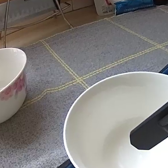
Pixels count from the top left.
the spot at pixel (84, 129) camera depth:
0.165 m
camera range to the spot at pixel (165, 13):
0.464 m
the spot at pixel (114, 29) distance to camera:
0.407 m
